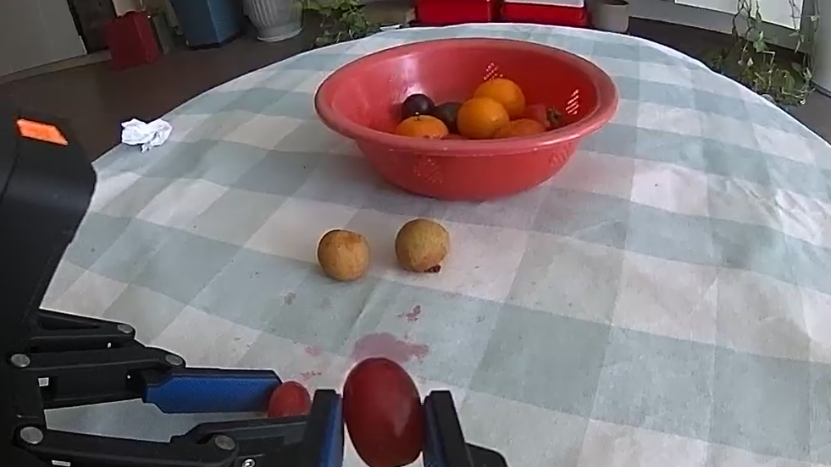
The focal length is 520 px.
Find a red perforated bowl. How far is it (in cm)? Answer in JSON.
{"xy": [361, 98], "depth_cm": 36.4}
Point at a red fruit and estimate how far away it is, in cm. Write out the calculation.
Pixel: (379, 399)
Edge pixels: (365, 359), (400, 465)
Span in the image = √((400 - 365)² + (465 - 359)²) = 112 px
Physical span ≈ 2.7 cm
Distance = focal length · physical span / span in the image = 520 · 2.7 / 112 = 12.5 cm
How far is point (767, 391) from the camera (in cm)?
18.2
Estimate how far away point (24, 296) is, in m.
0.08
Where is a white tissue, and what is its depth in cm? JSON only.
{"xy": [145, 136], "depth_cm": 43.6}
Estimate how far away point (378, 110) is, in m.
0.38
